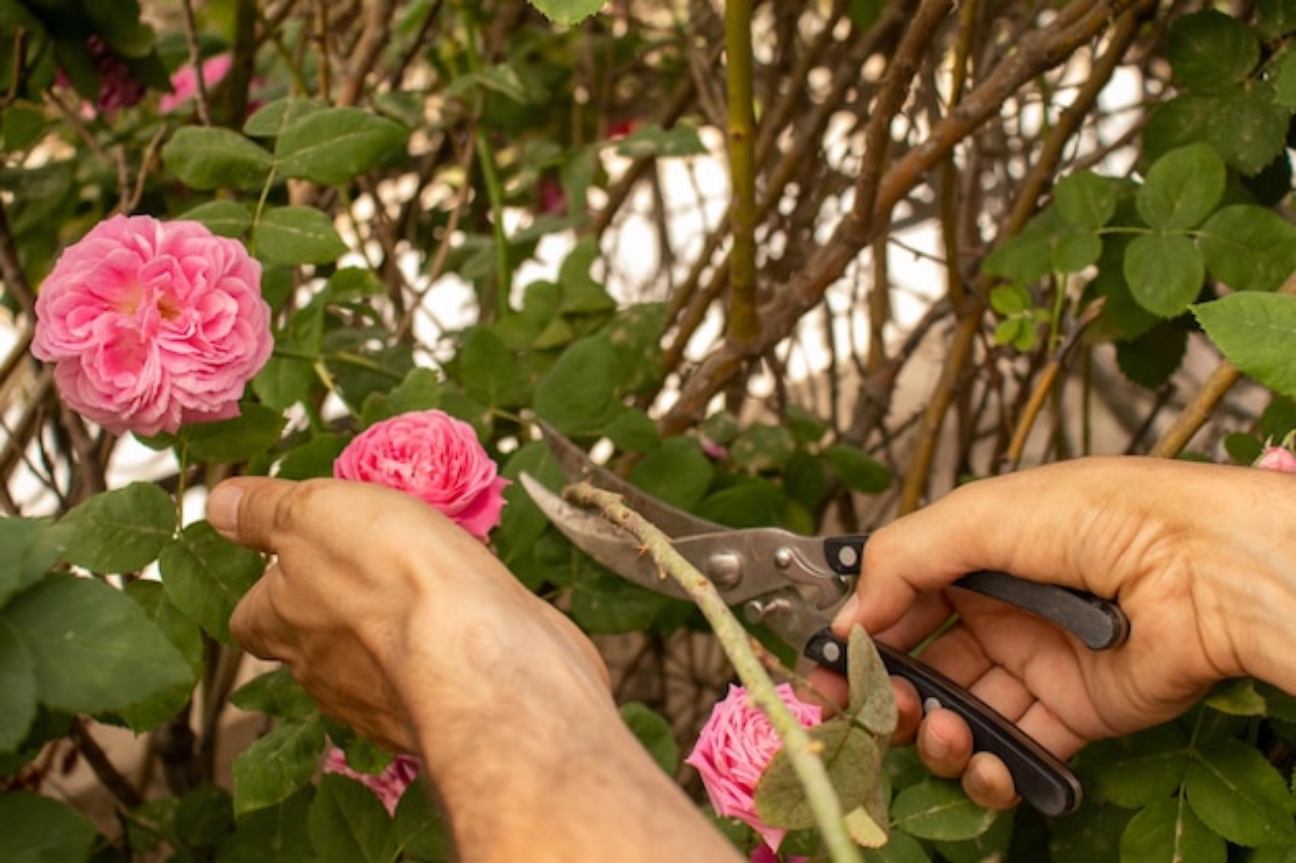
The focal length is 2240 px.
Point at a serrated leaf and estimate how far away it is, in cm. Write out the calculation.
Position in the image: (338, 145)
Edge pixels: (276, 154), (408, 133)
Size in the image = √((408 − 276)² + (154 − 133)²) = 134 px
Physical size ≈ 4.6 cm
Distance = focal length × physical size ÷ size in the image = 2240 × 4.6 ÷ 134 = 76.9 cm
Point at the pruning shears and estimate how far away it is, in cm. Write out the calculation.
Position in the image: (812, 597)
Edge pixels: (522, 477), (1077, 779)
Size in the image = √((1077 − 522)² + (779 − 477)²) = 632 px
Physical size ≈ 21.0 cm
Distance = focal length × physical size ÷ size in the image = 2240 × 21.0 ÷ 632 = 74.4 cm
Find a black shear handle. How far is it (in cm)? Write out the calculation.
Position in the image: (1019, 594)
Edge pixels: (825, 545), (1129, 628)
Size in the image = √((1129 − 825)² + (628 − 545)²) = 315 px
Physical size ≈ 9.7 cm
Distance = focal length × physical size ÷ size in the image = 2240 × 9.7 ÷ 315 = 69.0 cm
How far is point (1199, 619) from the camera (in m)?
0.677
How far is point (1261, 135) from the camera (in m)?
0.819
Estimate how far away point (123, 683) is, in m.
0.570
